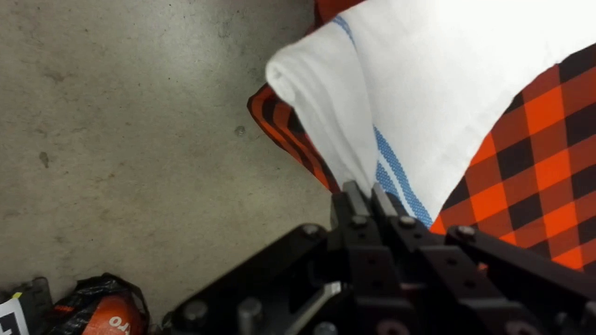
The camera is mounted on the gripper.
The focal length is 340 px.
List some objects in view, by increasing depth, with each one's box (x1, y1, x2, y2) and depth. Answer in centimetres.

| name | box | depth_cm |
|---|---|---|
| orange black checkered cloth | [248, 0, 596, 275] | 41.3 |
| black plastic bag | [44, 273, 150, 335] | 119.2 |

